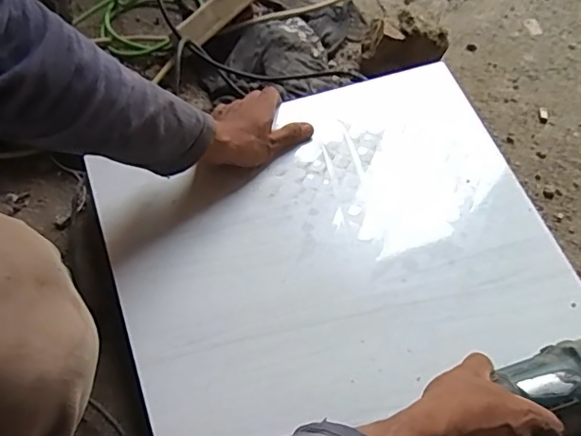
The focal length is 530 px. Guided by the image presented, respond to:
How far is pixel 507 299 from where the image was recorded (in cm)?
60.3

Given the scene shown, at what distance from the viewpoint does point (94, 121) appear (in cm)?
47.5

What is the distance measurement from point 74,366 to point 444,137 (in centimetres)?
58.6

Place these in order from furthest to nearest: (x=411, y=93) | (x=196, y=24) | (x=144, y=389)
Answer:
(x=196, y=24) → (x=411, y=93) → (x=144, y=389)

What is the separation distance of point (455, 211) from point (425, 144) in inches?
4.02

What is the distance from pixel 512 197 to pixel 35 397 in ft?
1.994

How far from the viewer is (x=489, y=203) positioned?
67.1 centimetres

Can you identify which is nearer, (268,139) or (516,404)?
(516,404)

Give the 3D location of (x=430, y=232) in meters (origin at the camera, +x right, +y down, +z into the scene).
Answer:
(0.166, 0.021, 0.642)

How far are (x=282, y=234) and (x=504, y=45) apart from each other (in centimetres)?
59.3

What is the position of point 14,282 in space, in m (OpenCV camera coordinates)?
(-0.118, 0.028, 0.220)

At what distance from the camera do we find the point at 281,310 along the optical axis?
580 millimetres

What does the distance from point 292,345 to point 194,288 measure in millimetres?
128

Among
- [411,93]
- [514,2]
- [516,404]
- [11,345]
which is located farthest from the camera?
[514,2]

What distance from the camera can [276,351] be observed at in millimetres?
555

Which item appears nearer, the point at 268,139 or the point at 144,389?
the point at 144,389

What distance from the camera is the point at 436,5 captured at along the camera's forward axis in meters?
1.044

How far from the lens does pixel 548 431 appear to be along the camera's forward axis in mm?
451

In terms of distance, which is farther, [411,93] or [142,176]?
[411,93]

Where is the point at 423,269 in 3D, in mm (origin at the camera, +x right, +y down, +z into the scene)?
(151, 62, 611)

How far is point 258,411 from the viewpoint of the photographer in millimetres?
522

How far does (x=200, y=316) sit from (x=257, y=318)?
63mm

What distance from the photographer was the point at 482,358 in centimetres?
49.1
